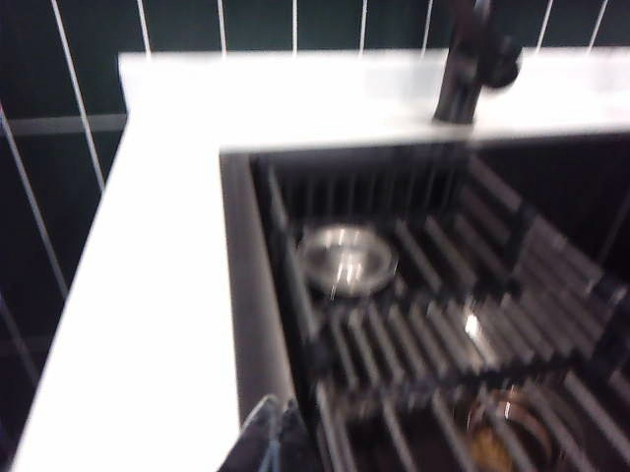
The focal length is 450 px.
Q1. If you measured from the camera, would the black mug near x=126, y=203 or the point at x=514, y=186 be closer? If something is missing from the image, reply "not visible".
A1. not visible

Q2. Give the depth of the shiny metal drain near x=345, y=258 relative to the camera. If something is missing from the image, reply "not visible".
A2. 0.374 m.

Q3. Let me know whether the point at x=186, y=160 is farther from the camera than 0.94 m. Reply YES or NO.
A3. NO.

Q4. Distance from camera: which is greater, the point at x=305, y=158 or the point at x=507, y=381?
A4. The point at x=305, y=158.

